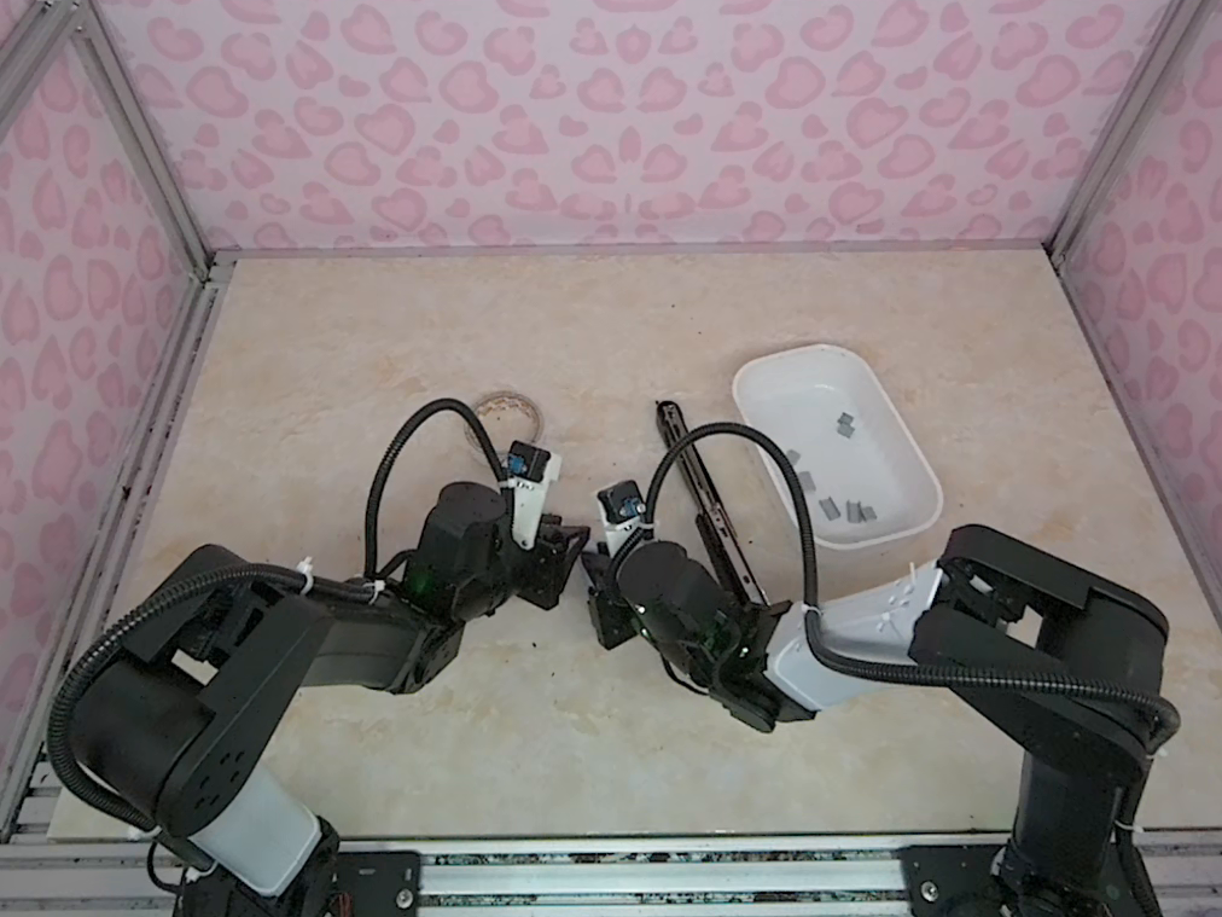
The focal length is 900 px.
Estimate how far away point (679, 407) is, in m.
1.043
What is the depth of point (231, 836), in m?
0.551
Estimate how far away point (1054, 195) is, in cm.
120.7
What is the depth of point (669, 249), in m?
1.252
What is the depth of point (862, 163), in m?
1.169
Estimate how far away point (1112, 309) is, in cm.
116.9
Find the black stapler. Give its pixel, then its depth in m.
(721, 541), 0.933 m
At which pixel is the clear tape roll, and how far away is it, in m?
(501, 413), 1.065 m
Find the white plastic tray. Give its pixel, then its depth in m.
(863, 475), 1.008 m
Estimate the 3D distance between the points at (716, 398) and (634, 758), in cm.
41.8
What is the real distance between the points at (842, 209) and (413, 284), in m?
0.587
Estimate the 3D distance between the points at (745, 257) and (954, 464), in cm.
38.2
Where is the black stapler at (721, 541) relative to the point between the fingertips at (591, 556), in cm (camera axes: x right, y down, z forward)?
13.5, -1.0, 2.1
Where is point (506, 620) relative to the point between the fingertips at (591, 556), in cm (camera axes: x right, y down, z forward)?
-8.5, 6.5, 0.0
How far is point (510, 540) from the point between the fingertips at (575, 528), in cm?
11.2
